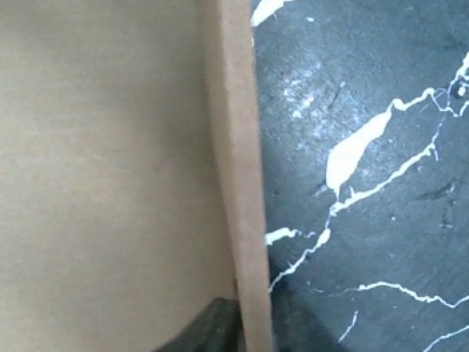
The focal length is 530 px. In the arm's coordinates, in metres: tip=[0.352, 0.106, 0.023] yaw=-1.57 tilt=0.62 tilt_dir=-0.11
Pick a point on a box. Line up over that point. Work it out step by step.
Box: at (59, 181)
Going straight down, the gripper lands at: (255, 305)
Error right in the image: about -0.052 m
Error up in the image: about 0.035 m
Image right, in the arm's axes = (cos(yaw), sin(yaw)) = (cos(-1.57), sin(-1.57)) = (0.001, -1.000)
Image up, in the arm's axes = (-sin(yaw), cos(yaw)) = (1.000, 0.001)
Move = error right * image right + error up * image up = -0.052 * (0.001, -1.000) + 0.035 * (1.000, 0.001) = (0.035, 0.052) m
Target = tip + move = (0.352, 0.106) + (0.035, 0.052) = (0.387, 0.158) m
Distance to move = sqrt(0.035^2 + 0.052^2) = 0.063 m
Lined up before moving (within 0.02 m)? 0.063 >= 0.02, so no
